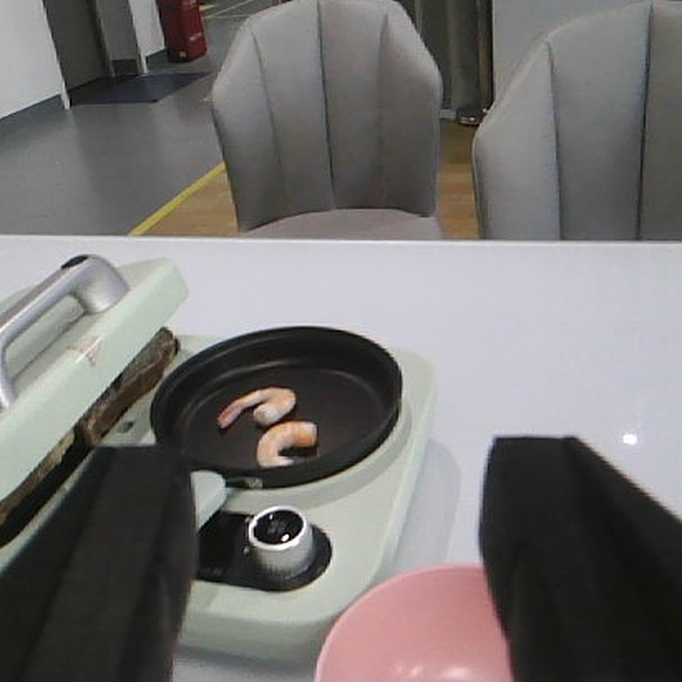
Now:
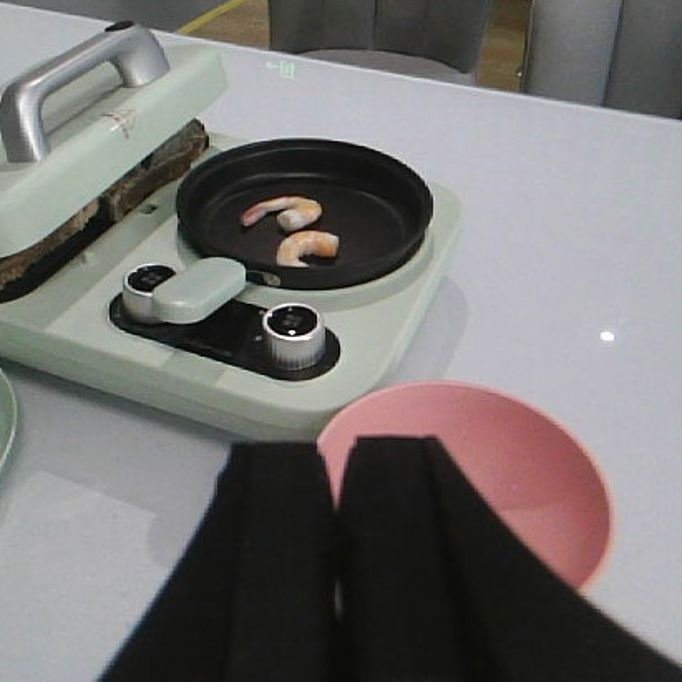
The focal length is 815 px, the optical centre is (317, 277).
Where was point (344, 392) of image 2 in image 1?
[341, 594]
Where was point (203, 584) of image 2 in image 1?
on the gripper
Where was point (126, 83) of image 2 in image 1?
[88, 311]
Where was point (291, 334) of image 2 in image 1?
[277, 542]
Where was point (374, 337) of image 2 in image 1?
[364, 526]
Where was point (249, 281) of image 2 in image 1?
[232, 488]
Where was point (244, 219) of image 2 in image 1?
[221, 421]
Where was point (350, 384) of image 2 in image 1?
[347, 583]
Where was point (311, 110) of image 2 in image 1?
[278, 289]
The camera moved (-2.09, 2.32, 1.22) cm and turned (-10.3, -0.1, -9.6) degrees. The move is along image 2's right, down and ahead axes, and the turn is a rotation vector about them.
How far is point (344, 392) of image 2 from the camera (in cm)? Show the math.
In image 1: (341, 594)
Lens distortion: small
Corrected for the turn = (341, 594) rotated by (10.3, 0.1, 9.6) degrees = (303, 435)
Parallax in y = 435 − 392 = 43 px
Pixels from centre = 435 − 277 = 158 px
Depth = (focal length × move down − pixels from centre × move ahead) ÷ parallax = (815 × 2.32 − 158 × 1.22) ÷ 43 = (1890.8 − 192.76) ÷ 43 = 1698.04 ÷ 43 = 39.5 cm
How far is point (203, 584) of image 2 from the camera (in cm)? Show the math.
In image 1: it moves with the camera, so can't triangulate
Depth by eye ≈ 8.1 cm
